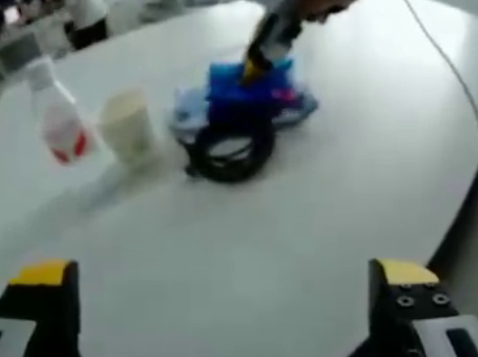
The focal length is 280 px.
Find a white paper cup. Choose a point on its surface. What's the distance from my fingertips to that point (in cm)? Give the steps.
Where the fingertips would meet: at (215, 255), depth: about 12.4 cm
White paper cup: at (126, 128), depth: about 30.4 cm
Ahead = object depth - fingertip depth = 30.4 - 12.4 = 18.0 cm
Right of the fingertips: about -10.5 cm
Down from the fingertips: about -7.4 cm
Straight-line distance = sqrt(ahead^2 + right^2 + down^2) = sqrt(18.0^2 + (-10.5)^2 + (-7.4)^2) = 22.1 cm
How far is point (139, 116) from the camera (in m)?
0.310
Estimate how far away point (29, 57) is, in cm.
178.3
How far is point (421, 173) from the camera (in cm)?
26.9
